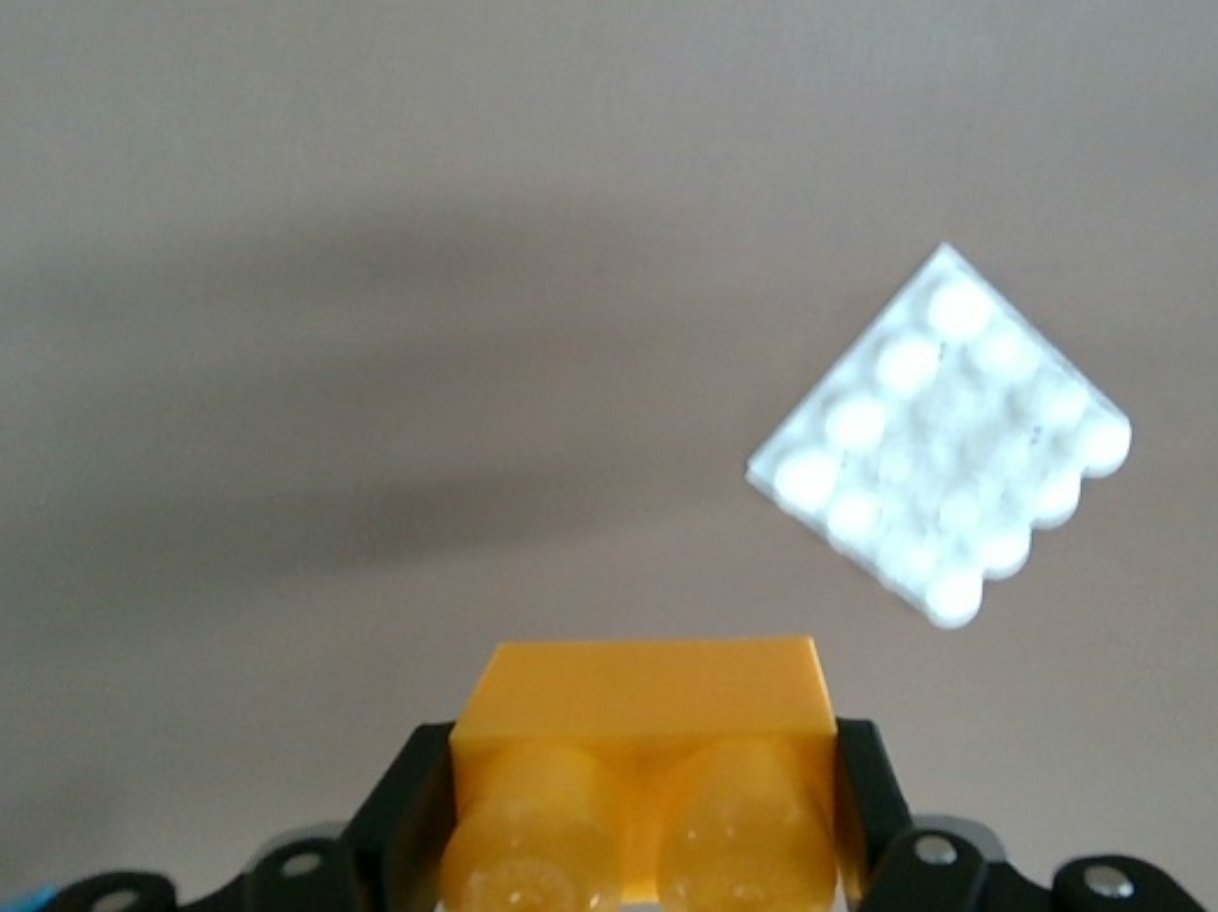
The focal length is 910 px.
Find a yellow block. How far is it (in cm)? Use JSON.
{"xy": [642, 693], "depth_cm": 15.5}
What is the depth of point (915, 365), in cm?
38.8
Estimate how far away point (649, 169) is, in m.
0.35
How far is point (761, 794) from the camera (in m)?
0.13
